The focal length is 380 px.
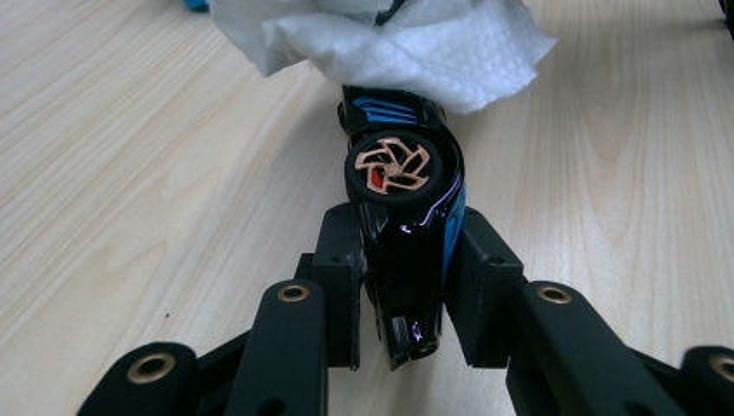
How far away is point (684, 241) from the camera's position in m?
0.14

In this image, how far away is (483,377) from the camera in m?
0.12

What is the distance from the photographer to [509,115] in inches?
7.26

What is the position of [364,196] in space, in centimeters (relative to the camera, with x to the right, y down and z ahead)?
(0.0, -0.2, 6.8)

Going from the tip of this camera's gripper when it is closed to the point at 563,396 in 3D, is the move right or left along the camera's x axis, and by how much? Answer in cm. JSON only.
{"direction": "right", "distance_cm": 1.8}

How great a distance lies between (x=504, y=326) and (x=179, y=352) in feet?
0.19

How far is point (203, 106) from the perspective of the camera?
0.20m

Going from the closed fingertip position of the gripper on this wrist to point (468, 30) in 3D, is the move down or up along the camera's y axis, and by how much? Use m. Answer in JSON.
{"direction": "up", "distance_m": 0.061}

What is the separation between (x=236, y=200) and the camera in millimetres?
162

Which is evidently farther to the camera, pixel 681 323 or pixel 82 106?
pixel 82 106

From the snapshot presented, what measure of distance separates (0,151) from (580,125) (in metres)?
0.28

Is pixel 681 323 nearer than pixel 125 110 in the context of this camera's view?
Yes

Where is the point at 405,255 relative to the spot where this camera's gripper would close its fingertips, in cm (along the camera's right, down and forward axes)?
(-0.3, 0.1, -4.5)

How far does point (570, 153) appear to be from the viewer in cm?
16.8

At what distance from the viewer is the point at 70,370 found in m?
0.12

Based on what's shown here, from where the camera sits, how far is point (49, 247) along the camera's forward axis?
152mm

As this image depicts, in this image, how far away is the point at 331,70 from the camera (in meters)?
0.09

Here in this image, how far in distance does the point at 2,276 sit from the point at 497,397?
0.19m

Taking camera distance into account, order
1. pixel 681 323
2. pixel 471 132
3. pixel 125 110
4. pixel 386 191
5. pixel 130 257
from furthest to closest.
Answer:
pixel 125 110, pixel 471 132, pixel 130 257, pixel 681 323, pixel 386 191

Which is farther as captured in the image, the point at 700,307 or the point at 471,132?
the point at 471,132

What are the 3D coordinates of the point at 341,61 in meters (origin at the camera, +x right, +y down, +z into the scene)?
(-0.006, -0.035, 0.090)

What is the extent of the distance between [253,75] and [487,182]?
0.14m

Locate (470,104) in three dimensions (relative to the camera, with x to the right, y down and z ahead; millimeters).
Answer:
(29, -29, 105)

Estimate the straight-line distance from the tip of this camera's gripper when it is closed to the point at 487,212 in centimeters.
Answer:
5.5

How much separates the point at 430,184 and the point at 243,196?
0.377ft

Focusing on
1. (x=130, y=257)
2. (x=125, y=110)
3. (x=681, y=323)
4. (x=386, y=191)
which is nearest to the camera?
(x=386, y=191)

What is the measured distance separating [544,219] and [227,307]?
12.5 centimetres
